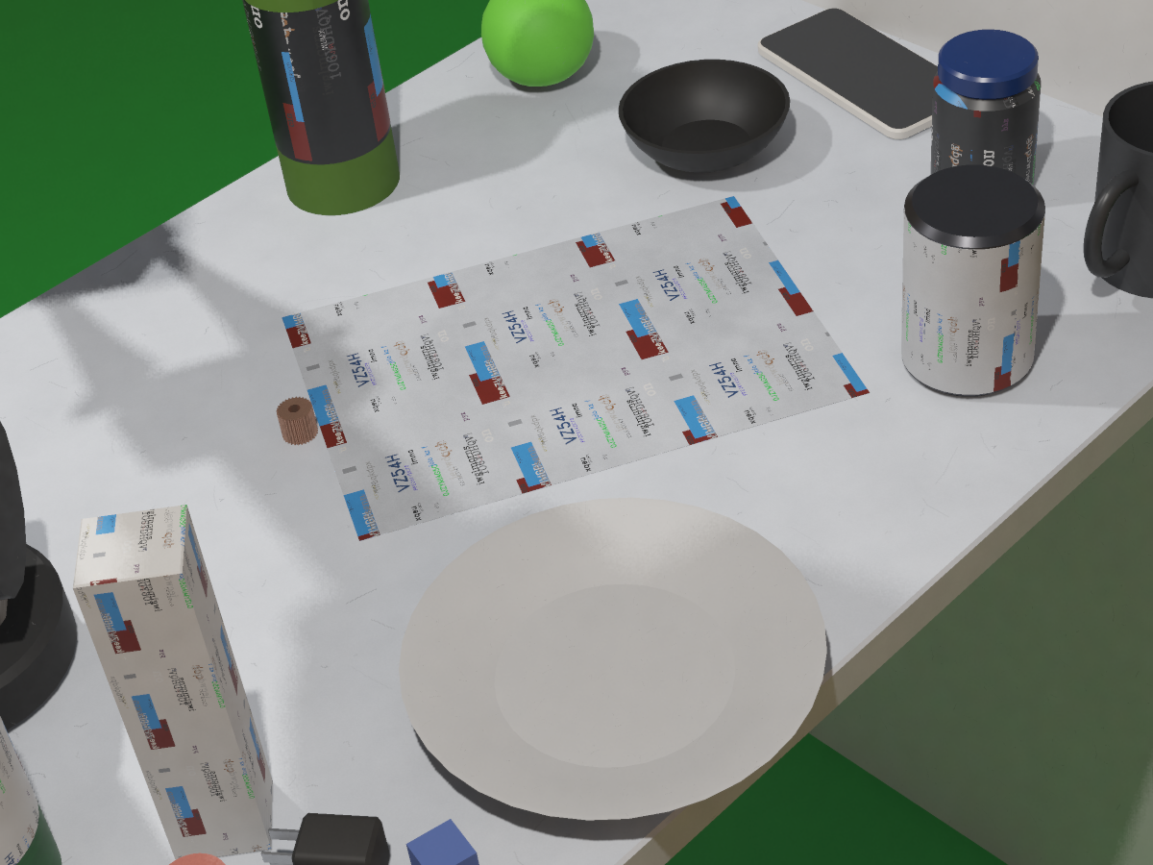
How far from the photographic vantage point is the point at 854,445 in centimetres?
108.8

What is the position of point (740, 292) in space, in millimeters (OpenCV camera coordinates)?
(98, -84, 1197)

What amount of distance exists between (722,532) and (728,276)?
0.241 metres

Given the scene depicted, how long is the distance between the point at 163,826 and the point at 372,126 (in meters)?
0.527

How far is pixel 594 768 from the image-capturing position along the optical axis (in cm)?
93.3

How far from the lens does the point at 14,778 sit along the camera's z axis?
0.869 m

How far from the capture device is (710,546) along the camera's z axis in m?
1.018

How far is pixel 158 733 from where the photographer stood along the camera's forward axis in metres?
0.860

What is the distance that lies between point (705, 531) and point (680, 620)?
5.1 centimetres

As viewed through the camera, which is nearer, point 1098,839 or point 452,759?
point 452,759

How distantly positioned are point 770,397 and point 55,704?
421 millimetres

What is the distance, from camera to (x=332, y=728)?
973 mm

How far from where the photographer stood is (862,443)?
1.089m

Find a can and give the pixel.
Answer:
[970, 279]

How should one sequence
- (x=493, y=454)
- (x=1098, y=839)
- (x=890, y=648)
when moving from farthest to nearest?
(x=1098, y=839), (x=493, y=454), (x=890, y=648)

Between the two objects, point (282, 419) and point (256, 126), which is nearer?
point (282, 419)

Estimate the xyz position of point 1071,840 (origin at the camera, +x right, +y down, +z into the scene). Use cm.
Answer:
(44.0, 36.3, 177.0)

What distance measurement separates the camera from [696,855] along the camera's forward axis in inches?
75.12
